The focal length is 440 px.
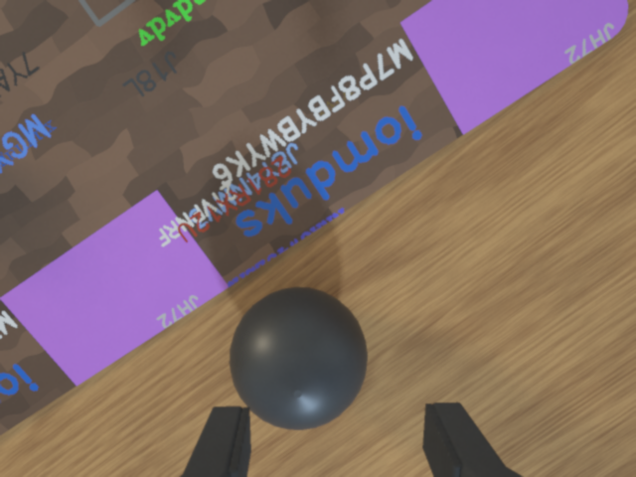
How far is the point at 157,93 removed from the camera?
0.190 metres

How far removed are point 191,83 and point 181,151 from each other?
2.9 cm

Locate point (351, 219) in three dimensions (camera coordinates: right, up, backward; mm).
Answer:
(16, 9, -206)

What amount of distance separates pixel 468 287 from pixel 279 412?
0.109 metres

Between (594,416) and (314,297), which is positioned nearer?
(314,297)

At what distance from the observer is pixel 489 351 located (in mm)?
222

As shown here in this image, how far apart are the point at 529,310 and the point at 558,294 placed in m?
0.016

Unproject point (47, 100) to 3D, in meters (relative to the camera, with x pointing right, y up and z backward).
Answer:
(-0.116, 0.059, -0.189)

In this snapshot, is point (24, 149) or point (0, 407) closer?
point (24, 149)

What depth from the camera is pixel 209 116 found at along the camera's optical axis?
0.631 feet

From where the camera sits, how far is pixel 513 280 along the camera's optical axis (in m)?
0.215

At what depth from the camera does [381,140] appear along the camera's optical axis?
0.645 feet

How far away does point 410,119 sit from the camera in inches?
7.68

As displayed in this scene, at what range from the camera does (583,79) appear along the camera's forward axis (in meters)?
0.195

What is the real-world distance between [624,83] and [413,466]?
8.39 inches

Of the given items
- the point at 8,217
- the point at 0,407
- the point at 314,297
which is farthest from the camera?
the point at 0,407

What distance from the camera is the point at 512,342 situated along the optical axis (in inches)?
8.73
